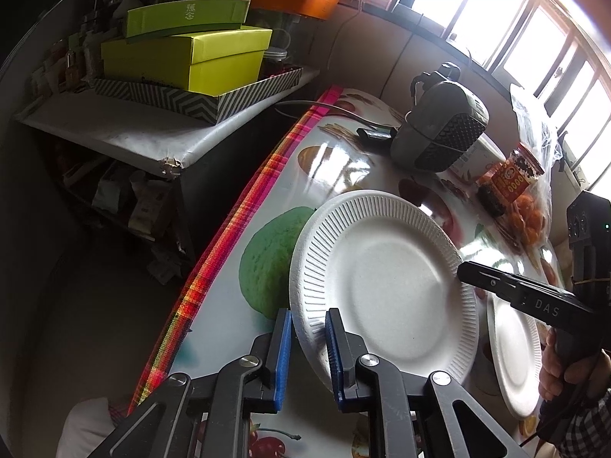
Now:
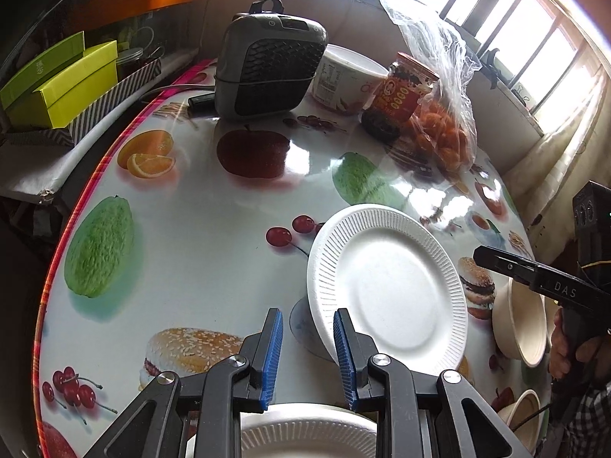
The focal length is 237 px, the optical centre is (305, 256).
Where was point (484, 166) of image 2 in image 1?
[545, 242]
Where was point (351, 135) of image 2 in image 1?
[476, 206]
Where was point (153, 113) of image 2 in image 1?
[318, 127]
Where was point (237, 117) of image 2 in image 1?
[411, 167]
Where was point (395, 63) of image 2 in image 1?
[516, 152]
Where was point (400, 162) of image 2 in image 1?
[503, 237]
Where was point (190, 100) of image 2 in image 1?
[362, 131]
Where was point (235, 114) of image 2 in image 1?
[412, 164]
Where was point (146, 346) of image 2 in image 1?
hidden
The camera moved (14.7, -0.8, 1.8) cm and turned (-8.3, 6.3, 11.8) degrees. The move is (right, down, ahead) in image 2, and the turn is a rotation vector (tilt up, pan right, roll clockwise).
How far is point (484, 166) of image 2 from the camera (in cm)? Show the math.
In image 1: (545, 242)
Lens distortion: too large to triangulate
Depth ≈ 41.7 cm
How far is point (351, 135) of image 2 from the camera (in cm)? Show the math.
In image 1: (476, 206)
Lens distortion: too large to triangulate
Depth ≈ 28.8 cm
